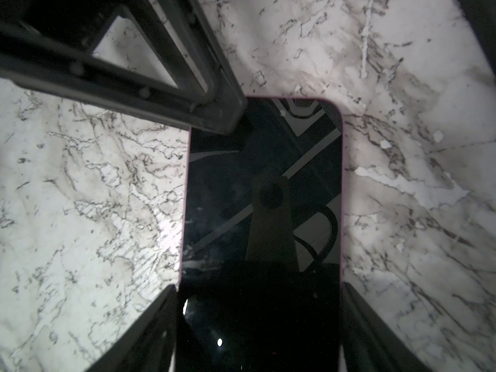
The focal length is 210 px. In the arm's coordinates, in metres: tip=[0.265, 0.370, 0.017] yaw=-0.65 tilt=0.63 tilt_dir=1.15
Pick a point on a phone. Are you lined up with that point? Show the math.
Phone: pixel (261, 281)
Going straight down, the gripper lands at: (258, 295)
Error right in the image ≈ 0.002 m
Error up in the image ≈ 0.005 m
Image right, in the arm's axes = (cos(yaw), sin(yaw)) = (cos(-0.65), sin(-0.65)) = (0.796, -0.605)
Image up, in the arm's axes = (-sin(yaw), cos(yaw)) = (0.605, 0.796)
Move = error right × image right + error up × image up = 0.002 × (0.796, -0.605) + 0.005 × (0.605, 0.796) = (0.005, 0.003) m
New position = tip + move = (0.265, 0.370) + (0.005, 0.003) = (0.270, 0.373) m
Distance to move = √(0.005² + 0.003²) = 0.006 m
Lined up (within 0.02 m)? 0.006 < 0.02, so yes
